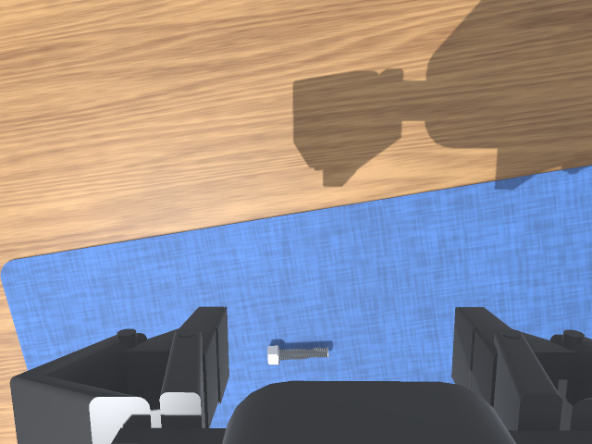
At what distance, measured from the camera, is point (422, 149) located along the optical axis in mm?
247

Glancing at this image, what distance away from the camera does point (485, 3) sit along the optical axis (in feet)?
0.765

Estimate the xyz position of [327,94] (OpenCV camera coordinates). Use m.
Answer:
(0.015, -0.062, 0.244)

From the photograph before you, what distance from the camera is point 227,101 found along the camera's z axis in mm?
247

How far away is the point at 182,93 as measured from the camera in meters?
0.247

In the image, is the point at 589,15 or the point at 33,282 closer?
the point at 589,15

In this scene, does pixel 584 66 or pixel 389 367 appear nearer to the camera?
pixel 584 66

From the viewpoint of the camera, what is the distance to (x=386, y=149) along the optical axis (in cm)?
24.8

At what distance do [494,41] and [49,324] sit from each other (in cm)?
26.8

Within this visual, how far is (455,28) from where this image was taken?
236 mm

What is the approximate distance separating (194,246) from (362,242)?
3.39 inches

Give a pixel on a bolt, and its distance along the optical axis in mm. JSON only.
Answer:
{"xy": [293, 354], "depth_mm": 262}

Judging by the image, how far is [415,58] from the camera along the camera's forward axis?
0.784 feet

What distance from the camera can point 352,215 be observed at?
0.832 ft

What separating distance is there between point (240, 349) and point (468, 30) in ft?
0.640

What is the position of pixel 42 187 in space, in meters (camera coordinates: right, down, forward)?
(-0.131, -0.018, 0.259)

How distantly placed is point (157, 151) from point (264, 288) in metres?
0.088
